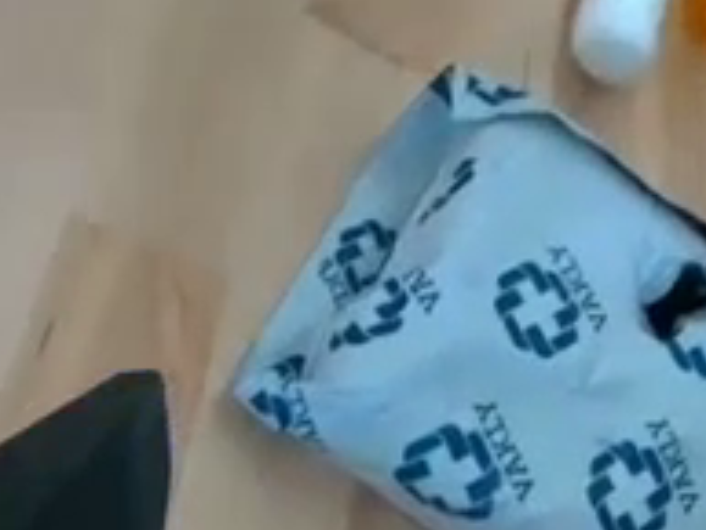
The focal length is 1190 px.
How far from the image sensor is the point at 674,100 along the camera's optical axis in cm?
44.7

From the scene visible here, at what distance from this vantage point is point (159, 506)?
0.336 ft

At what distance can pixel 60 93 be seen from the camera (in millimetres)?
315

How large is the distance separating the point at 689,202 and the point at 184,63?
195mm

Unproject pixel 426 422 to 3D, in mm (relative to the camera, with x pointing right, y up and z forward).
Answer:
(18, -38, 287)

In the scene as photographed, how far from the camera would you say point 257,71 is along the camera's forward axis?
351 millimetres

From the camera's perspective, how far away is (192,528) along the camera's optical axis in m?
0.286

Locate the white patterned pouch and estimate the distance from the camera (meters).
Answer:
(561, 400), 0.301 meters

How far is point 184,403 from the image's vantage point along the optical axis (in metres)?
0.297

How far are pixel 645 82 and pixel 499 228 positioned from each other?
16.1 centimetres

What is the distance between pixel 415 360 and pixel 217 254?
65 millimetres

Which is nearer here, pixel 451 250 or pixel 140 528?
pixel 140 528

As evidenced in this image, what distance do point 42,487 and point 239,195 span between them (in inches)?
9.90

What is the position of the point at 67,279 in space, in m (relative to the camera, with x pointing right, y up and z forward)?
(-0.070, -0.003, 0.294)

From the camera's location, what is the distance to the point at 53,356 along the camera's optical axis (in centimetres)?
28.5

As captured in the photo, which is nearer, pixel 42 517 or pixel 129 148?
pixel 42 517

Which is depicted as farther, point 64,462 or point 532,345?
point 532,345

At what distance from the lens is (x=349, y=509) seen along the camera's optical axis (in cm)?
30.8
